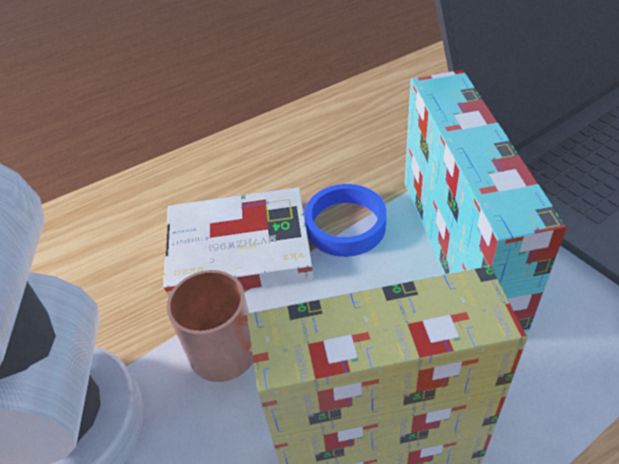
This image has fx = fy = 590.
Q1. How far away does the box at (389, 371) sit from the point where this was shot? No need to be exact. Tell me briefly.
A1. The box at (389, 371) sits about 0.35 meters away.

Q2. How far away does the mug at (210, 310) sit from the point where this was shot? No need to be exact. Tell me briefly.
A2. The mug at (210, 310) sits about 0.58 meters away.

Q3. How far away does point (415, 98) sit from the point where this was shot? No need to be exact. Tell me briefly.
A3. Point (415, 98) sits about 0.61 meters away.

